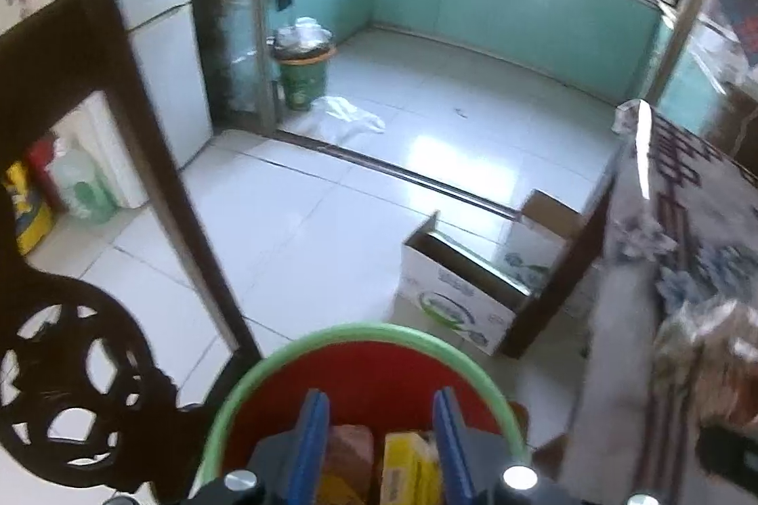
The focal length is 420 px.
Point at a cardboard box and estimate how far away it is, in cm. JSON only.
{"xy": [458, 288], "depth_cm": 98.6}
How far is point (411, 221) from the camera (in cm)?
133.3
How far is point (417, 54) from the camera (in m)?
2.098
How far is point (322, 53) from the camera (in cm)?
148.1
